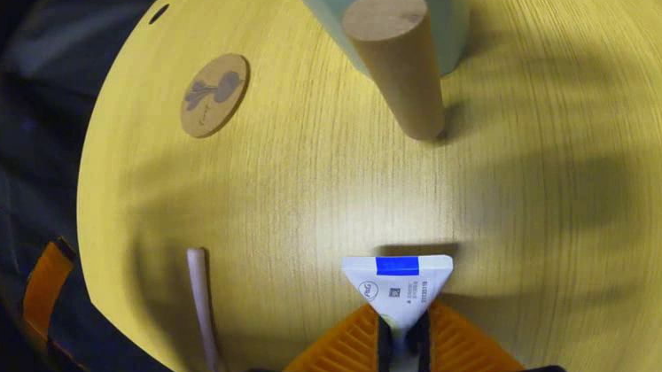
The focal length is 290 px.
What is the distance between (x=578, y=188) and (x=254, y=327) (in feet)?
0.806

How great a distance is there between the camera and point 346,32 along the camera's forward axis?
6.6 centimetres

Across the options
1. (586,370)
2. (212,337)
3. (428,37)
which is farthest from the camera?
(212,337)

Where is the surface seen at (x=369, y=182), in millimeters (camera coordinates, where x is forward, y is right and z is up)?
(164, 22, 3)

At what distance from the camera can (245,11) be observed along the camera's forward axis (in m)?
0.240

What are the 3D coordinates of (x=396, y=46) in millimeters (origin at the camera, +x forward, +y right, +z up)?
(64, 15, 41)

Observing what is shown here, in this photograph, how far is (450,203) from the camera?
0.470ft

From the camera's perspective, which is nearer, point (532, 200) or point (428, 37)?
point (428, 37)

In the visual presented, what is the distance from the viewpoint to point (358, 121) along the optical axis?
0.172 m

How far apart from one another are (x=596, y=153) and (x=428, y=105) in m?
0.111

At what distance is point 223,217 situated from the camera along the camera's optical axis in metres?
0.211

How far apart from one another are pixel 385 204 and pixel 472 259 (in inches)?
2.38

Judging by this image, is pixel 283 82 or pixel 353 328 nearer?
pixel 353 328

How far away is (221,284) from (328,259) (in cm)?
10.6

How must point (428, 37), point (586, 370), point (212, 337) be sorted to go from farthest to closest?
point (212, 337) → point (586, 370) → point (428, 37)

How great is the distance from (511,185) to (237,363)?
27.3cm

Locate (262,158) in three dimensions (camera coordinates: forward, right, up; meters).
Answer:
(0.199, -0.049, 0.022)

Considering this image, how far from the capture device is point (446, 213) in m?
0.144

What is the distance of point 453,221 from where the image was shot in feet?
0.464

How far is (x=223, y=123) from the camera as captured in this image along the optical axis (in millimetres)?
220

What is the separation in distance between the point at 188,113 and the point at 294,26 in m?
0.132

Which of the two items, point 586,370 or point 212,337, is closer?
point 586,370

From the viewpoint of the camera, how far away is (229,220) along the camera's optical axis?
0.208m
